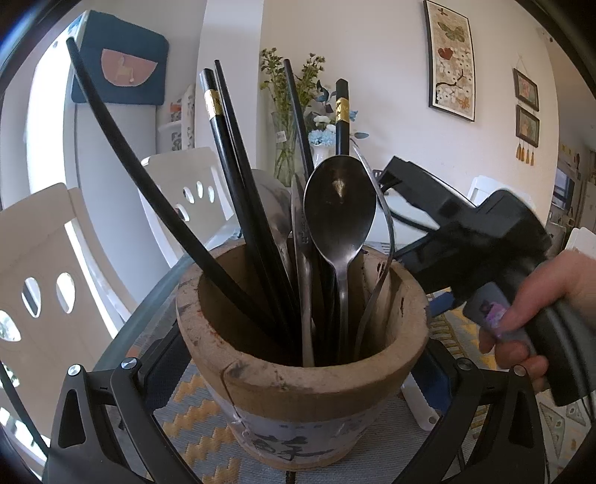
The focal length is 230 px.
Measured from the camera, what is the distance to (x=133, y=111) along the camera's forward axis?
0.64 m

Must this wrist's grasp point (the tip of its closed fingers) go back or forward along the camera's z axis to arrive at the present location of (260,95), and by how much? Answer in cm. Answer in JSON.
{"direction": "forward", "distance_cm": 52.4}

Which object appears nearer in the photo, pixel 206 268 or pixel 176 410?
pixel 206 268

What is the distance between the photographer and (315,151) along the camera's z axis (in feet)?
2.61

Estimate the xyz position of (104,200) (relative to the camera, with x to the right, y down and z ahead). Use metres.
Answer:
(-0.718, -0.186, 0.625)

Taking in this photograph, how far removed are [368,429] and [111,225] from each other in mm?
978

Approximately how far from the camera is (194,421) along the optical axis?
11.6 centimetres

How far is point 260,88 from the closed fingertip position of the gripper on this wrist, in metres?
0.79

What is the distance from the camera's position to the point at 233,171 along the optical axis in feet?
0.33

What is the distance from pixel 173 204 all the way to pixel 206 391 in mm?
424

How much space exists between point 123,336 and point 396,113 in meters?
1.07

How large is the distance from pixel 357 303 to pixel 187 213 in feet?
1.64

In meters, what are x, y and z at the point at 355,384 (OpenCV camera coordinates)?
(0.013, 0.030, 0.043)

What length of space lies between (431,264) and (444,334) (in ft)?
0.48

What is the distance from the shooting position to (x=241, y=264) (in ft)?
0.34

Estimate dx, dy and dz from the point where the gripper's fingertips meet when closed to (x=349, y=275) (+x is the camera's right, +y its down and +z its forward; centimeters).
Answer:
(2.8, -2.2, -1.6)

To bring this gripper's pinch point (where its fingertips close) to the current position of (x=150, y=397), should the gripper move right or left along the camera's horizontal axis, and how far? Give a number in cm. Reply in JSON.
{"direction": "left", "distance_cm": 5.1}

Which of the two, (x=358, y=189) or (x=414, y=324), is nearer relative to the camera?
(x=414, y=324)

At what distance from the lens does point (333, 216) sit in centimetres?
10.1

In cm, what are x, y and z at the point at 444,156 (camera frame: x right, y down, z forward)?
(67.8, -42.4, 80.9)

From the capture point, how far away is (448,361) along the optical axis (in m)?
0.07

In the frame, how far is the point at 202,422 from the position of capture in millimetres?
117

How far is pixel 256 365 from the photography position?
0.04m

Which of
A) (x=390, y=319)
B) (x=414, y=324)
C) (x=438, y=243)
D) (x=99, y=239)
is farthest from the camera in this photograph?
(x=99, y=239)

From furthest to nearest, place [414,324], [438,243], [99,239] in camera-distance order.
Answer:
[99,239]
[438,243]
[414,324]

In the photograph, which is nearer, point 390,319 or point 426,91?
point 390,319

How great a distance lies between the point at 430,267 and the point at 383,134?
90.5cm
